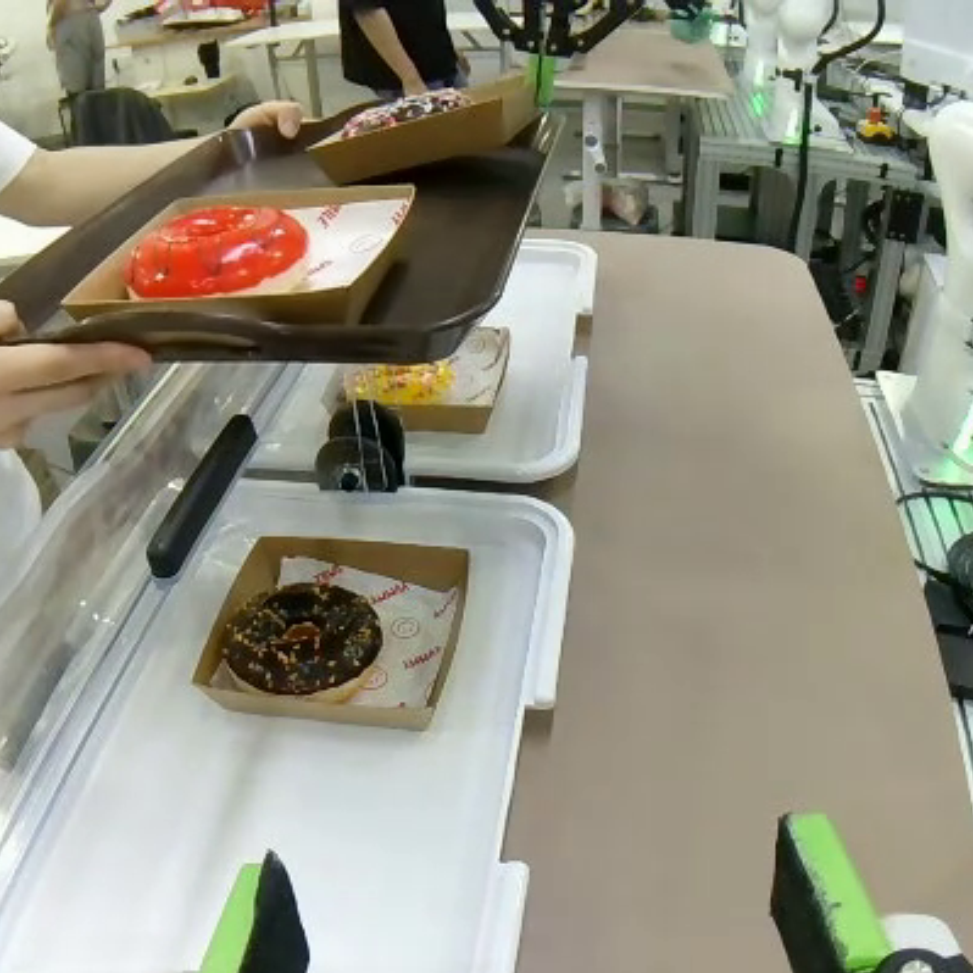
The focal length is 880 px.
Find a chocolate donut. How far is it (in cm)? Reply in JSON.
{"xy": [301, 640], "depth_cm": 51.1}
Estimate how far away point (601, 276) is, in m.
0.924
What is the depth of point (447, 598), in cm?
56.0
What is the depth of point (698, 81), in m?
1.894
